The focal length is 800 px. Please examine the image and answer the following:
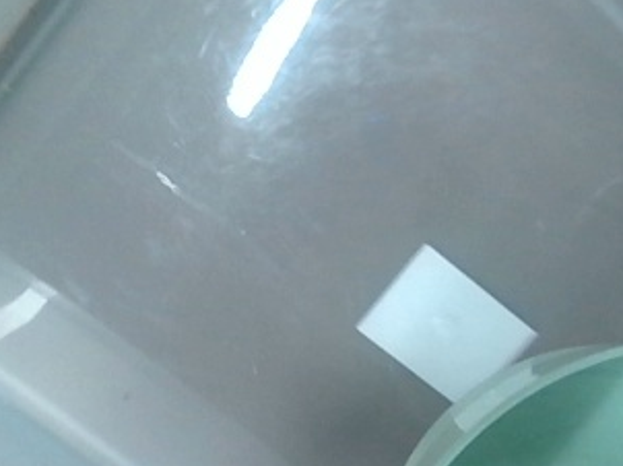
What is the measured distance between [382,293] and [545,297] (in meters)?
0.05

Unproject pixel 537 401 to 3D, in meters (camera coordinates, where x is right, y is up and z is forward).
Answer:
(0.054, -0.040, 0.185)

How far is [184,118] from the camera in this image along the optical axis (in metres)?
0.25

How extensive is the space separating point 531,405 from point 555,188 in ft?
0.26

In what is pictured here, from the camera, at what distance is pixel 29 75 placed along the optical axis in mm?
247

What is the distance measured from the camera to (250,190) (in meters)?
0.25

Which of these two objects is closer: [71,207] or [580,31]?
[580,31]

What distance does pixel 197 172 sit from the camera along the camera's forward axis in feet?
0.82

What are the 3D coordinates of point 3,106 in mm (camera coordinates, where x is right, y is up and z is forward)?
(-88, 35, 250)

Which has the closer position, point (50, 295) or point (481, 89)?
point (481, 89)

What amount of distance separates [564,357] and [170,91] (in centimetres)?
14.0

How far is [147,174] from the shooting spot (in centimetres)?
25.2

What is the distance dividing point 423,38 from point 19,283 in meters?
0.14

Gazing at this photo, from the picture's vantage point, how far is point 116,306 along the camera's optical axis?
0.857ft

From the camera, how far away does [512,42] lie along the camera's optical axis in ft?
0.77

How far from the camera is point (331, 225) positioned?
0.25 m
